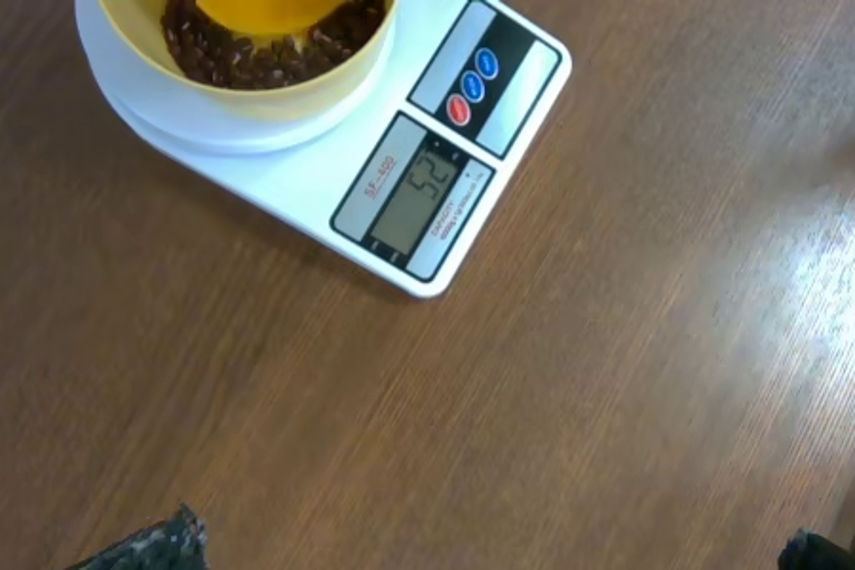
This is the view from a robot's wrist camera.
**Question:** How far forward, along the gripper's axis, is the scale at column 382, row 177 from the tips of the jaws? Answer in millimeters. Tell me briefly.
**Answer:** 231 millimetres from the fingertips.

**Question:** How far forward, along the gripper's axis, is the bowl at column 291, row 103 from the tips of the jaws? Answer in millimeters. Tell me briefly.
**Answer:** 193 millimetres from the fingertips.

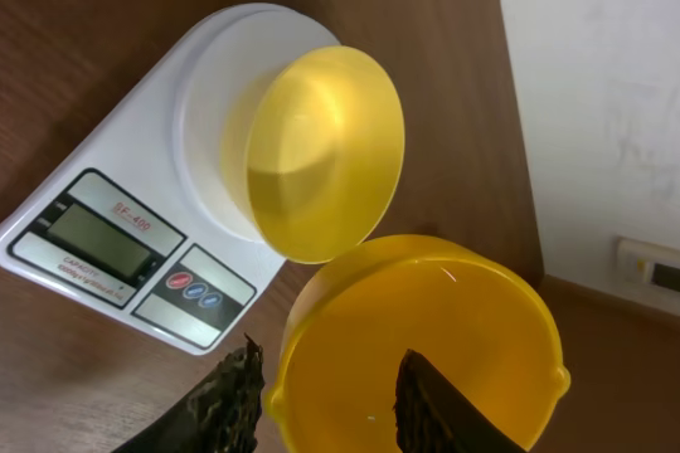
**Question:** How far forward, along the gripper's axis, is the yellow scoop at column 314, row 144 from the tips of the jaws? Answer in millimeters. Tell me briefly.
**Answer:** 195 millimetres from the fingertips.

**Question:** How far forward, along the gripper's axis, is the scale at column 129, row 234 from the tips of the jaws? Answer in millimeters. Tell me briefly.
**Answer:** 126 millimetres from the fingertips.

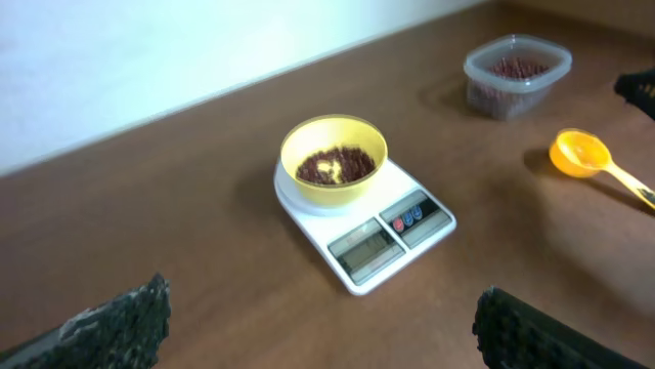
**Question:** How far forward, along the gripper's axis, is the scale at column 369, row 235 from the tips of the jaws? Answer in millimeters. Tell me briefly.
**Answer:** 238 millimetres from the fingertips.

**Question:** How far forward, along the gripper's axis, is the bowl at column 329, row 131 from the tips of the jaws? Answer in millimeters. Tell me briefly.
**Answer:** 338 millimetres from the fingertips.

